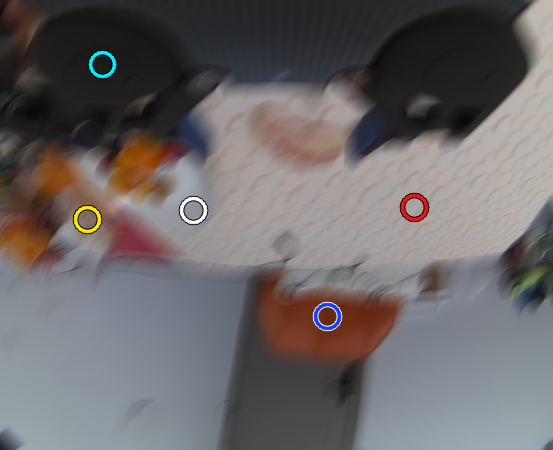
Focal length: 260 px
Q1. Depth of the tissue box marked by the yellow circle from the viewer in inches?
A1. approx. 15.7 inches

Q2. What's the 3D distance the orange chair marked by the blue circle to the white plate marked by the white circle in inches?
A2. approx. 26.7 inches

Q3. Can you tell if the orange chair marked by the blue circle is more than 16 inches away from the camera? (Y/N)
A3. Y

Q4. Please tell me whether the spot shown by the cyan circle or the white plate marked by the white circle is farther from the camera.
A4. the white plate marked by the white circle

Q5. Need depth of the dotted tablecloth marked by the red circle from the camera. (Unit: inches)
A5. approx. 11.8 inches

